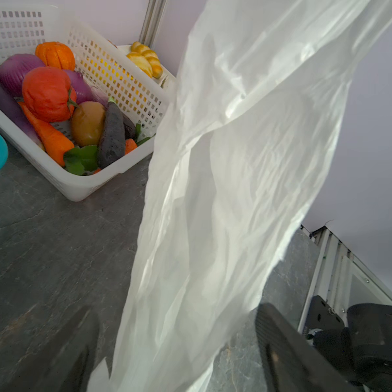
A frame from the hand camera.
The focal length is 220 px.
Query: How far left or right should I steer the arm to line up with the dark eggplant seen at (111, 136)?
A: 9.1 centimeters to the right
B: 9.1 centimeters to the left
Result: B
Query: What's the lateral misalignment of the red tomato seen at (47, 93) relative to the jaws?
A: 17.2 centimeters to the left
B: 17.2 centimeters to the right
Result: A
Query: How far forward of the tool tip is the dark eggplant seen at (111, 136), along the tool axis?
A: 14.2 centimeters
B: 28.4 centimeters
Result: B
Query: 17 centimeters forward along the gripper axis — would that still leave it short of the red tomato seen at (47, 93)?
A: No
B: Yes
Result: B
